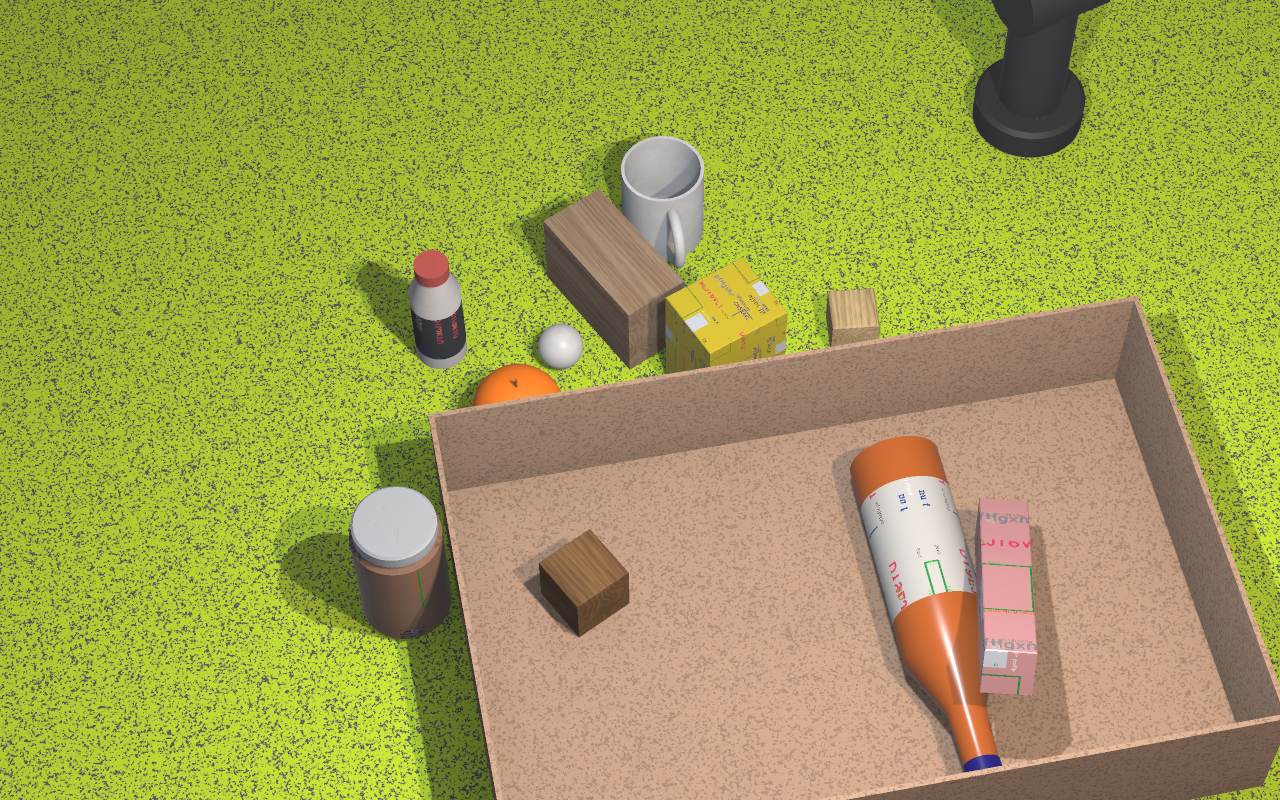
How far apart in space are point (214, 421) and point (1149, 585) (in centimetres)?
81.1

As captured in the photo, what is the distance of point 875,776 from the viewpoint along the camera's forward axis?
211.2 centimetres

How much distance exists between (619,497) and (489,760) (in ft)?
1.064

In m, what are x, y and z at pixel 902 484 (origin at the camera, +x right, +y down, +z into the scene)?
(0.215, 0.069, 2.173)

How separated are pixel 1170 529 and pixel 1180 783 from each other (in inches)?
9.73

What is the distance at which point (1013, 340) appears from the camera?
88.05 inches

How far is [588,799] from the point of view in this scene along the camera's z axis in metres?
2.104

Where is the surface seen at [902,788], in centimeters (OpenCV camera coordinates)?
(19.5, 28.9, 197.9)

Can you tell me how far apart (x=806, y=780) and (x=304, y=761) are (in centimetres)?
40.2

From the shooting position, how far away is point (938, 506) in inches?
85.27

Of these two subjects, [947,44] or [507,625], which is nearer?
[507,625]

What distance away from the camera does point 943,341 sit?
221.7 centimetres

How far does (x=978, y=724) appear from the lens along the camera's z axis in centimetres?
207.8

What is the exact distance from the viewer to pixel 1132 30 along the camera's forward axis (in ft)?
8.339

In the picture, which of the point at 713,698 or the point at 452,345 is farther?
the point at 452,345

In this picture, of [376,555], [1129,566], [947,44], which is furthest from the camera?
[947,44]

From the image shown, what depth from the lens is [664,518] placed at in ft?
7.368
